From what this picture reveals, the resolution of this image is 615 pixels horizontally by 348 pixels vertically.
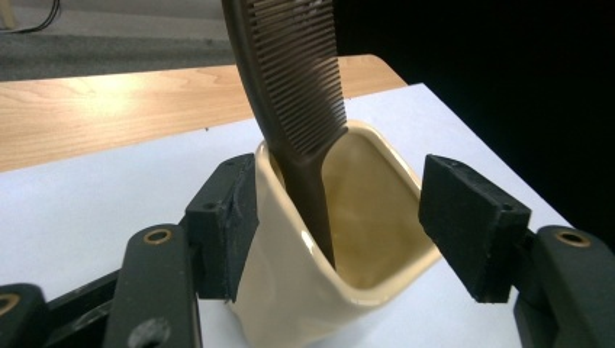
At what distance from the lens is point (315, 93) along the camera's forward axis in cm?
12.8

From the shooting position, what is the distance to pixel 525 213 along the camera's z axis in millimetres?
70

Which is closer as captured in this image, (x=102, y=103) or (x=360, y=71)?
(x=102, y=103)

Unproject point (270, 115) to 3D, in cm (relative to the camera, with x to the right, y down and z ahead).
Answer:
(-1.3, -2.0, 10.8)

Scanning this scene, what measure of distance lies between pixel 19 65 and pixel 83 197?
4.068 ft

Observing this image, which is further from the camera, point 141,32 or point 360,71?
point 141,32

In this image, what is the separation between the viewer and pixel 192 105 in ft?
1.03

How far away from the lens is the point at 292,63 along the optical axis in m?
0.11

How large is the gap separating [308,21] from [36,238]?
0.624 ft

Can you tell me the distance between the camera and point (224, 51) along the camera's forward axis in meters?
1.55

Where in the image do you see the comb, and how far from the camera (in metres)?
(290,93), 0.113 metres

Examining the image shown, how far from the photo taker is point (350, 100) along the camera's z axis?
402mm

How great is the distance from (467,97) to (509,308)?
3.157ft

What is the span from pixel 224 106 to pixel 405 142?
223 mm

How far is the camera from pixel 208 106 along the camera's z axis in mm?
321

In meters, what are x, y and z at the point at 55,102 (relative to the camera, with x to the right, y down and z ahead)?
(-0.205, -0.059, 0.254)

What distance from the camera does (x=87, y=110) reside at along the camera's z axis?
26.1cm
